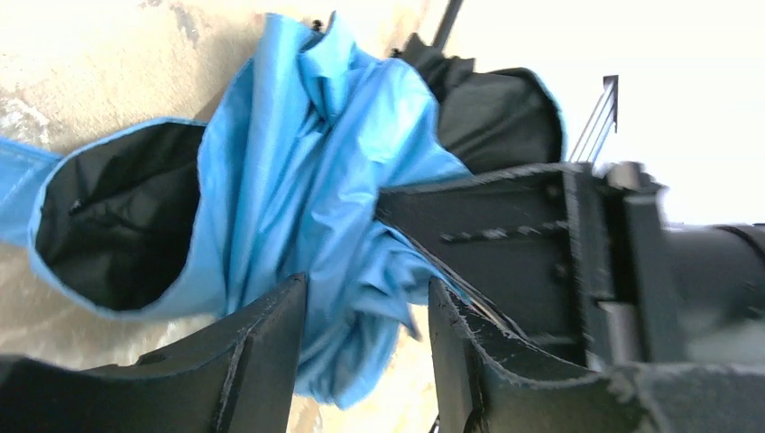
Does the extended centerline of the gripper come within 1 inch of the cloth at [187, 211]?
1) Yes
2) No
2)
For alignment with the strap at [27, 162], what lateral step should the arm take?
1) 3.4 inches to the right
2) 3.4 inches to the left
2)
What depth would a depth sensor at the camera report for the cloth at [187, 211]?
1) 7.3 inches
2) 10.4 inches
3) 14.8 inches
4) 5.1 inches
4)
